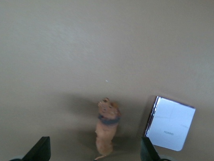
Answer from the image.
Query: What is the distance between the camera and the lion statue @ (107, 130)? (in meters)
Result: 0.248
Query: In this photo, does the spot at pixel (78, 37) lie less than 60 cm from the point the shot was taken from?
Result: Yes
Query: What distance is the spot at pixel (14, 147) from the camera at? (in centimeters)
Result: 27.1
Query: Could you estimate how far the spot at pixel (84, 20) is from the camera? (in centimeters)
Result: 25.6
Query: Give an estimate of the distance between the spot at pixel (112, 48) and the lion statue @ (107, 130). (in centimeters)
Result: 13.5
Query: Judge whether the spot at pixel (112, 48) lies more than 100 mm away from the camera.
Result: Yes
